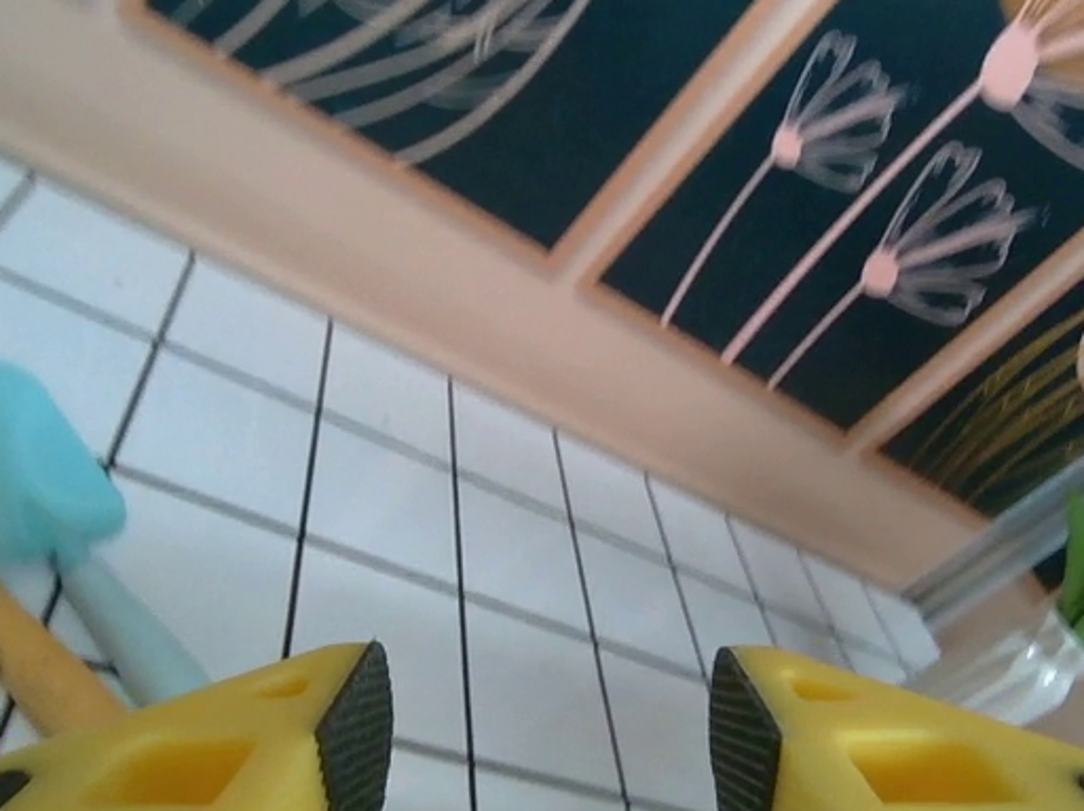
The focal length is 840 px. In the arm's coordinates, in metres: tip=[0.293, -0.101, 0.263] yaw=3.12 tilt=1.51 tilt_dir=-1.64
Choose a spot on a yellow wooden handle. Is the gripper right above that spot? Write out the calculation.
Yellow wooden handle: pixel (51, 685)
Spot straight below the gripper: below the picture
Gap right in the picture ≈ -0.039 m
Gap up in the picture ≈ 0.129 m
Picture right, in the arm's axes = (cos(yaw), sin(yaw)) = (cos(3.12), sin(3.12)) = (-1.000, 0.022)
Picture up, in the arm's axes = (-sin(yaw), cos(yaw)) = (-0.022, -1.000)
Move = gap right * picture right + gap up * picture up = -0.039 * (-1.000, 0.022) + 0.129 * (-0.022, -1.000) = (0.036, -0.130) m
New position = tip + move = (0.293, -0.101) + (0.036, -0.130) = (0.329, -0.231) m
Distance to move = sqrt(0.036^2 + (-0.130)^2) = 0.135 m
Lined up (within 0.02 m)? 0.135 >= 0.02, so no
